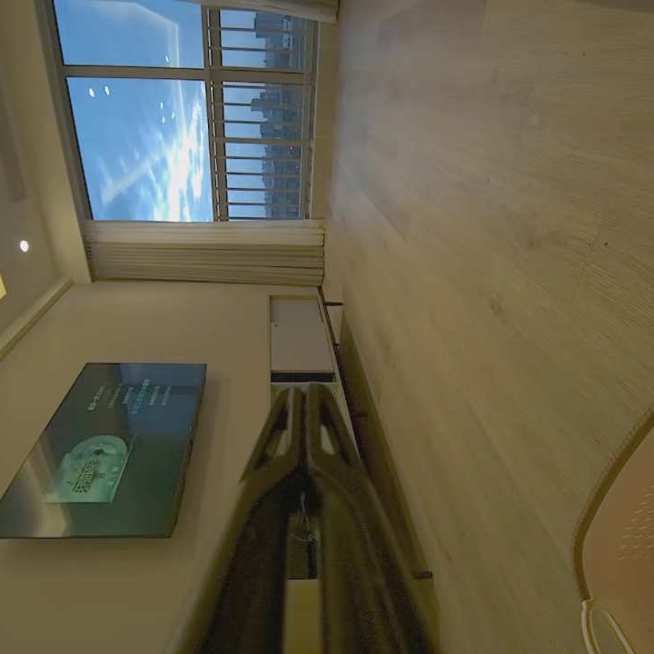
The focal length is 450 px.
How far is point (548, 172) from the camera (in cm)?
81.7
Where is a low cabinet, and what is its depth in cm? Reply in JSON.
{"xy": [298, 337], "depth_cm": 250.3}
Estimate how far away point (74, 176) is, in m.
3.807
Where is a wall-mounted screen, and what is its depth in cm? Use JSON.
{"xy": [102, 450], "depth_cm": 211.1}
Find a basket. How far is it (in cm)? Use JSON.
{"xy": [647, 472], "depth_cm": 46.0}
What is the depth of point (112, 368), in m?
2.709
